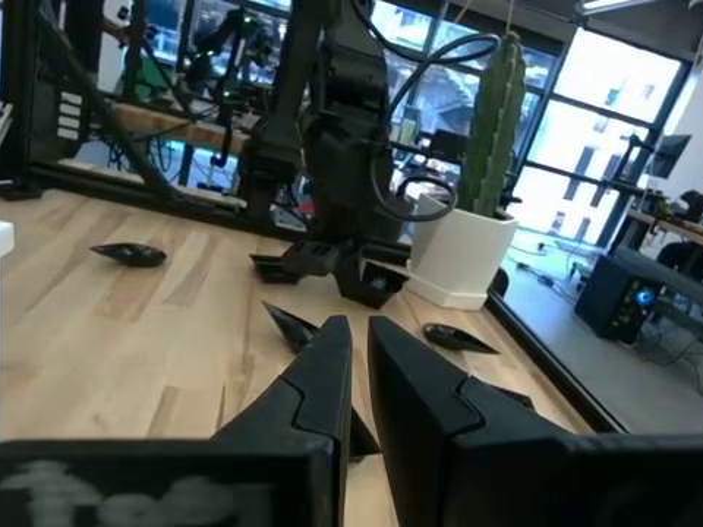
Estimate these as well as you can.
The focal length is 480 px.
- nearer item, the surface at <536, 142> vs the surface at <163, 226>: The surface at <163, 226>
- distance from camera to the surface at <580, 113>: 4.42 m
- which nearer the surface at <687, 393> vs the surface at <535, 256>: The surface at <687, 393>
